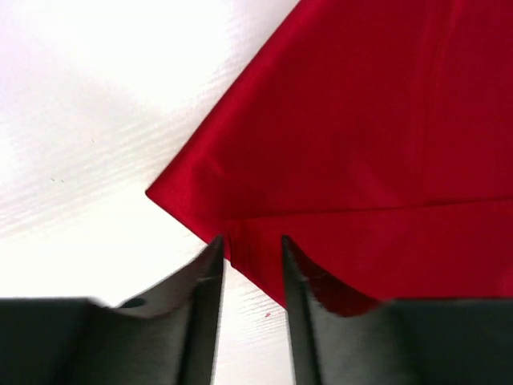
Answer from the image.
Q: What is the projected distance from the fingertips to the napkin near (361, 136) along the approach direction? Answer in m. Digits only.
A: 0.048
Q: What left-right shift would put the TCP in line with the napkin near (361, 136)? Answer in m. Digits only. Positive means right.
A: 0.058
